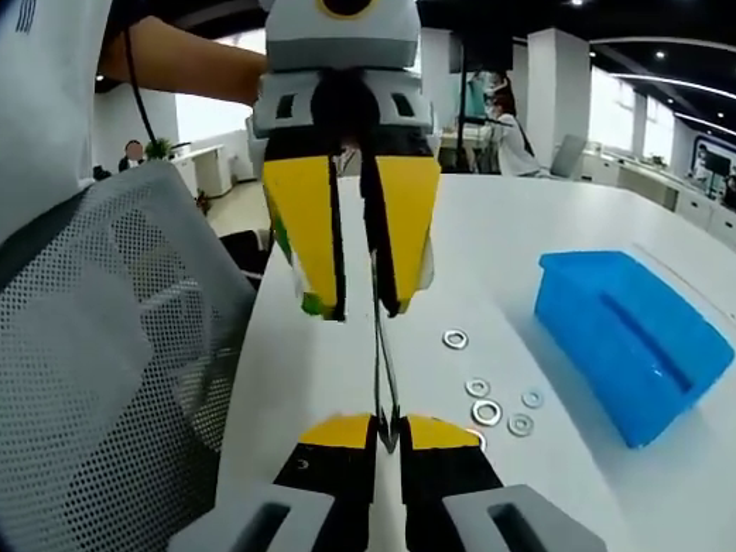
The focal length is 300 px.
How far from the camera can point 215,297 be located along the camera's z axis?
0.807 feet

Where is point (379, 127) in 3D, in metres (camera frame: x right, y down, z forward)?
(0.003, -0.054, 0.100)

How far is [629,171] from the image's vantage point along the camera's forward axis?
6.349 feet

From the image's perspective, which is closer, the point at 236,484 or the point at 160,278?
the point at 236,484

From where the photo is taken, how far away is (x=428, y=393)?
172mm

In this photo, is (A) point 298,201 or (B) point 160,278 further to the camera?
(B) point 160,278

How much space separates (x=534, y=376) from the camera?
0.172m

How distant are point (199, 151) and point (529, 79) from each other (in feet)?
15.289

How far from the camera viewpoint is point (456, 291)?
268 millimetres

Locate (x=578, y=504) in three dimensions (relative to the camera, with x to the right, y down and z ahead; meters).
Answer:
(0.105, 0.118, 0.089)

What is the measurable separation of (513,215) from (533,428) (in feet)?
1.304

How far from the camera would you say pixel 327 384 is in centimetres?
18.1

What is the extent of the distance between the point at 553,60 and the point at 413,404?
178.03 inches

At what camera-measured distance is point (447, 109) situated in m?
3.688

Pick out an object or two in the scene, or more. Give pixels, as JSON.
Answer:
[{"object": "grey mesh chair", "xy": [92, 403]}, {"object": "thin metal tweezers", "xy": [379, 366]}]

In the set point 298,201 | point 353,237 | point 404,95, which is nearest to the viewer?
point 298,201

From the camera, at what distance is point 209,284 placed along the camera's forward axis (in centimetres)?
24.2

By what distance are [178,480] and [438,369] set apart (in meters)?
0.192
